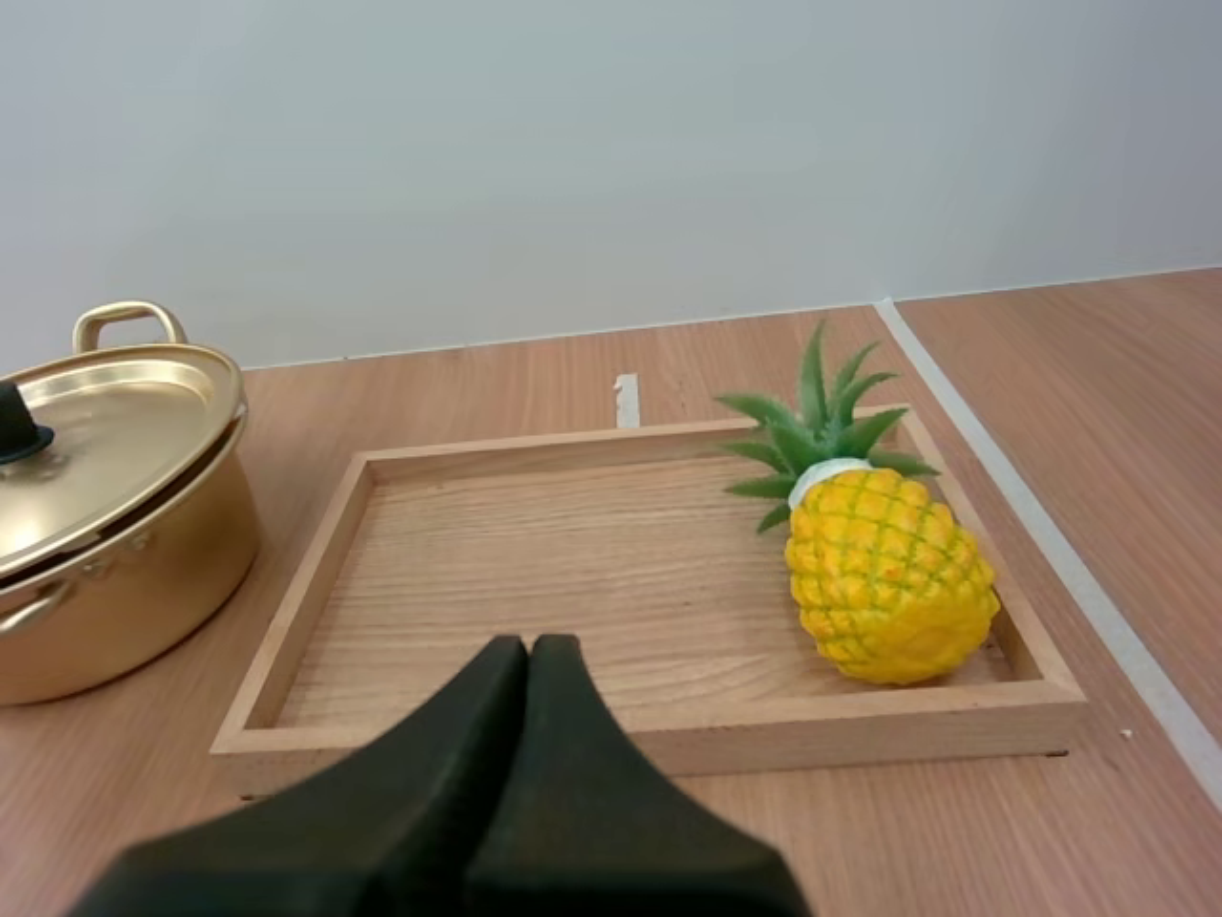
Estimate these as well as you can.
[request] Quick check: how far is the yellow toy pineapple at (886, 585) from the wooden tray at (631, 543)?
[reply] 121 millimetres.
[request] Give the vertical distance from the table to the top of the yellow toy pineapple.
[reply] 66 millimetres.
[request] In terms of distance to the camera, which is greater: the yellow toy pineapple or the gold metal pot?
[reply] The gold metal pot.
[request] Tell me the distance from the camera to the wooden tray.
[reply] 304 millimetres.
